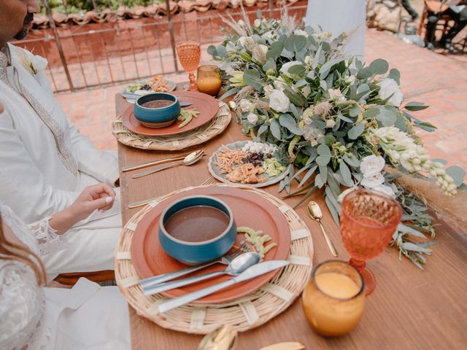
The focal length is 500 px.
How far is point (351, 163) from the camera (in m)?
0.996
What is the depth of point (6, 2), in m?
1.161
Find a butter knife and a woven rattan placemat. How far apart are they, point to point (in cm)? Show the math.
Butter knife: pixel (223, 285), depth ≈ 78.4 cm
Woven rattan placemat: pixel (226, 310), depth ≈ 78.1 cm
Offset in the image plane ≈ 4.0 cm
Depth offset = 78.4 − 78.1 = 0.3 cm
Distance = √(offset in the image plane² + depth offset²) = √(4.0² + 0.3²) = 4.0 cm
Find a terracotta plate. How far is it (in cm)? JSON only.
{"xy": [243, 216], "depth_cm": 93.3}
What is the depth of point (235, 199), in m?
0.979
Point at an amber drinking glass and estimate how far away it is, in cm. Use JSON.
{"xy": [368, 228], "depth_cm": 75.7}
